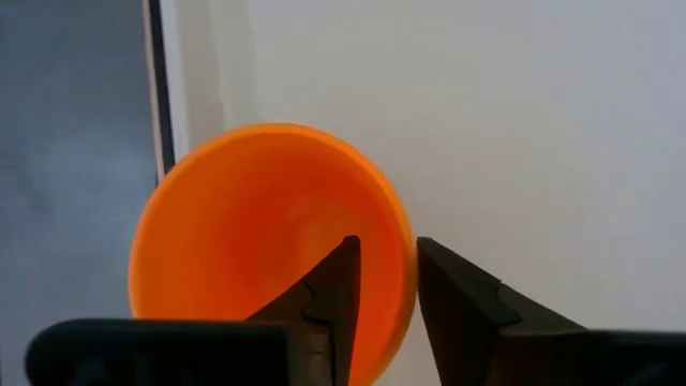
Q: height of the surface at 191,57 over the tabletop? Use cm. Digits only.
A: 2.1
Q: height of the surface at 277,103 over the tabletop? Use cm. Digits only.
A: 0.0
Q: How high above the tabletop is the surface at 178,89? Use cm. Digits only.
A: 2.7
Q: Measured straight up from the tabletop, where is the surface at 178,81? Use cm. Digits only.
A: 2.7
